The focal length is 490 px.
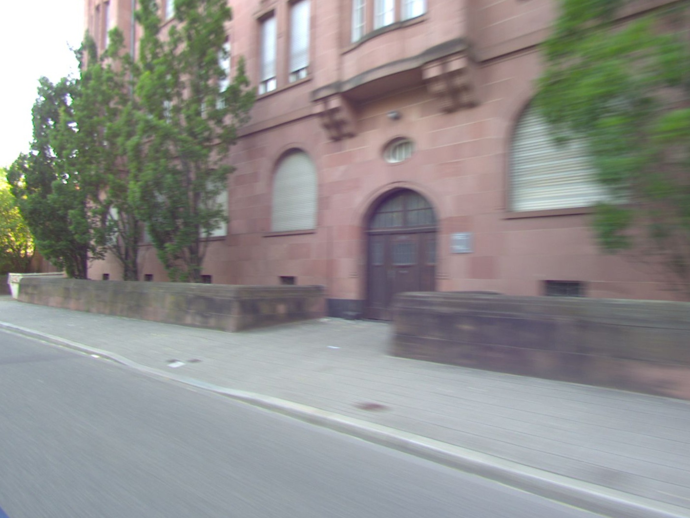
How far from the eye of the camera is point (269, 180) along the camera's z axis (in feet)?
50.3

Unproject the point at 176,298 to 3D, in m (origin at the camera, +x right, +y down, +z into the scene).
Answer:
(-4.38, 1.00, 12.85)

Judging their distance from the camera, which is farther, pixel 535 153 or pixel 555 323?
pixel 535 153

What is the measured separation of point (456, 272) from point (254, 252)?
23.9ft

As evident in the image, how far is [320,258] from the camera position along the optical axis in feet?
43.8

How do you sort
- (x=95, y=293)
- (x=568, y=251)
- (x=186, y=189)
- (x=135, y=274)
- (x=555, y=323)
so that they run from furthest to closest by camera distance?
(x=135, y=274), (x=95, y=293), (x=186, y=189), (x=568, y=251), (x=555, y=323)

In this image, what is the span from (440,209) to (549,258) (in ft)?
8.82

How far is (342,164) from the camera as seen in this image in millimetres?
13043

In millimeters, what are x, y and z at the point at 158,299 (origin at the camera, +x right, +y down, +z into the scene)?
(-5061, 1084, 13524)

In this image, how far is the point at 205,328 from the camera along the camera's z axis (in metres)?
11.7

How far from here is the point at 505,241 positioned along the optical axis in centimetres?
967

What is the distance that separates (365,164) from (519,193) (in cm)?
417

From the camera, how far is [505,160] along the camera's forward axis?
9.76m

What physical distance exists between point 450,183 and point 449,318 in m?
4.31

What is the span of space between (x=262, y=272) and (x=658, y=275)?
34.9 ft

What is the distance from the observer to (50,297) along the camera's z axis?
19900mm

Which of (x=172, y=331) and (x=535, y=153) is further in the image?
(x=172, y=331)

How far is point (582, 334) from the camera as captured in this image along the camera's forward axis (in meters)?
5.83

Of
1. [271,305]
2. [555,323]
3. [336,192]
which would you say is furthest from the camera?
[336,192]

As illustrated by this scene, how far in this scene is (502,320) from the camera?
21.4ft

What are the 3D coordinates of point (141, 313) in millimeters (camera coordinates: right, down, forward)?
(-5805, 1513, 14184)

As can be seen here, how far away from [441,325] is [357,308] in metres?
5.39
